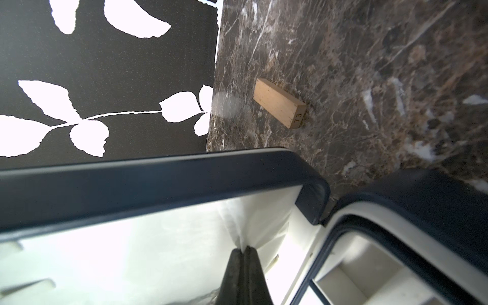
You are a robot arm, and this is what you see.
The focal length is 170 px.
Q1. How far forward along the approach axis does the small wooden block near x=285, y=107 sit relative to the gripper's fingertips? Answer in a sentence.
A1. Projected onto the approach axis, the distance from the fingertips to the small wooden block near x=285, y=107 comes to 11.7 centimetres.

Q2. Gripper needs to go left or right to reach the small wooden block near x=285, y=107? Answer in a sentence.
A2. From the hand's current position, the small wooden block near x=285, y=107 is to the right.

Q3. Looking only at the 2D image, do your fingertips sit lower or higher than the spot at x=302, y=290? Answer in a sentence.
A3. The fingertips are higher in the 2D image.

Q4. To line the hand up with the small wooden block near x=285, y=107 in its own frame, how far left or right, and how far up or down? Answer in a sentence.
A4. The alignment correction needed for the small wooden block near x=285, y=107 in the tool frame is 4.4 centimetres right and 5.2 centimetres up.

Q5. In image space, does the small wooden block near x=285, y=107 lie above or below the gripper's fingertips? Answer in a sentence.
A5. The small wooden block near x=285, y=107 appears above the gripper's fingertips in the picture.

